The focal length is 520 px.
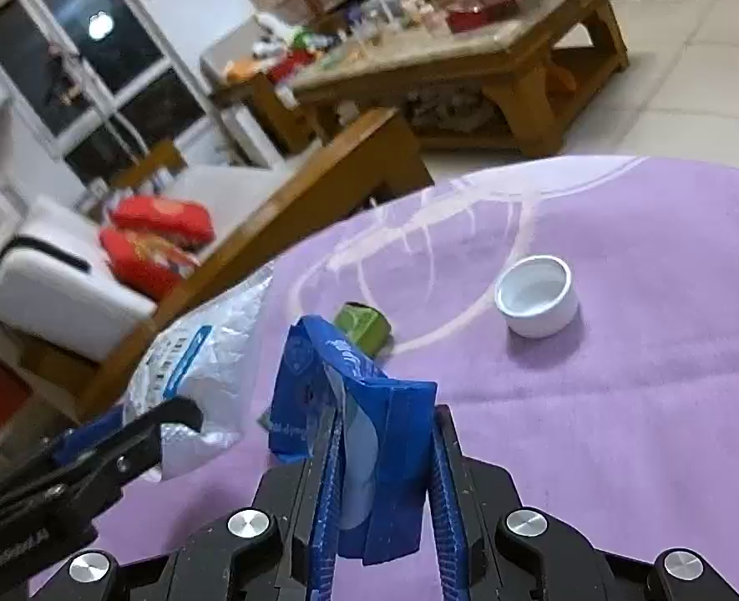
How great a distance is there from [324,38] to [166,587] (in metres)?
3.463

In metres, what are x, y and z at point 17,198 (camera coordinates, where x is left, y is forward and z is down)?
(2.262, 2.723, -0.655)

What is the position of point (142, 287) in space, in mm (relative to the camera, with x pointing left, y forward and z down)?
(537, 1146, -32)

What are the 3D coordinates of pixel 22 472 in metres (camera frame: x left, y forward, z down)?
(0.181, 0.215, 0.089)

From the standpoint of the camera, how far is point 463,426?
0.225 m

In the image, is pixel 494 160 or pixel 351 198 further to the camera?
pixel 494 160

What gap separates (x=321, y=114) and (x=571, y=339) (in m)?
2.569

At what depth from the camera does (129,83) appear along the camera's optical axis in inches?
121.74

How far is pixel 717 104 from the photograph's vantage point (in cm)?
141.6

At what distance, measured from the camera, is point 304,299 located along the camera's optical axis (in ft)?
1.216

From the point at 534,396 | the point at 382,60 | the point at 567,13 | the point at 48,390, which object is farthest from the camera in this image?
the point at 382,60

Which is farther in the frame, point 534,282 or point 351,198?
point 351,198

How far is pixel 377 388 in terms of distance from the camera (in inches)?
4.14

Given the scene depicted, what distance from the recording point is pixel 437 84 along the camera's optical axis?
1.731 meters

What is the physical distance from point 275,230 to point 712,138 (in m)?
1.363

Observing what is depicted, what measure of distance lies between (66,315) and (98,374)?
0.468ft

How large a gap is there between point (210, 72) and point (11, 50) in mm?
1477

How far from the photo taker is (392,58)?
1.853 meters

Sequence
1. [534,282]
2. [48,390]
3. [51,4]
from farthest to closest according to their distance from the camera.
[51,4], [48,390], [534,282]

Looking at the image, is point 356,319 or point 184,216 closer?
point 356,319

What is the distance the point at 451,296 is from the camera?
0.291 meters

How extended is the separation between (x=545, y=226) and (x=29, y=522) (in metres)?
0.290

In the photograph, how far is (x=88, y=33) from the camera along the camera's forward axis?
2824 mm
